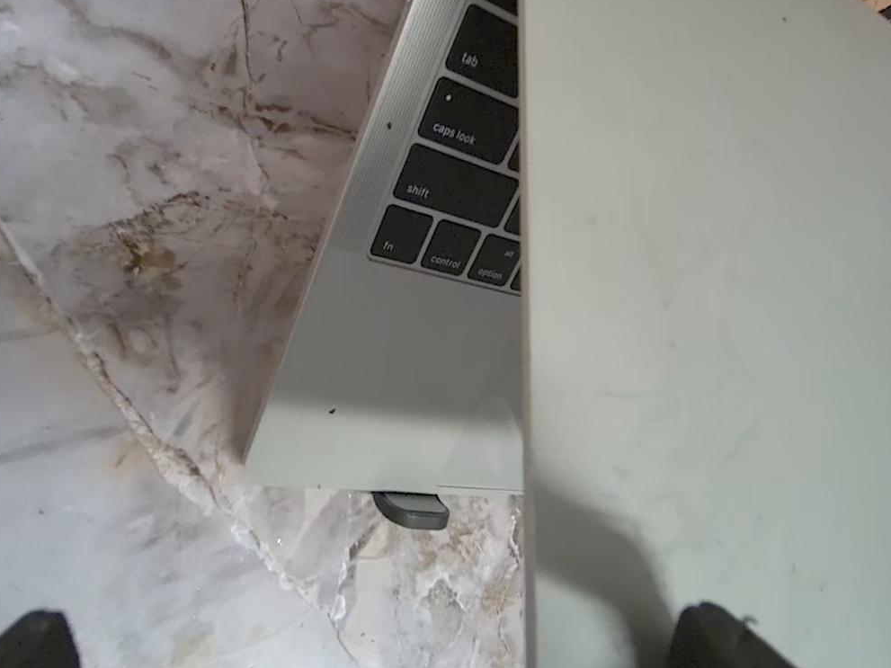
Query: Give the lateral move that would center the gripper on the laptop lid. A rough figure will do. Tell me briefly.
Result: That's 0.09 m right.
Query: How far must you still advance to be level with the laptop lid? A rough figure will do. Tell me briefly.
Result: Estimated 0.08 m.
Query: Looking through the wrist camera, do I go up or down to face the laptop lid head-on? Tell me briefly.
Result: Looks like up.
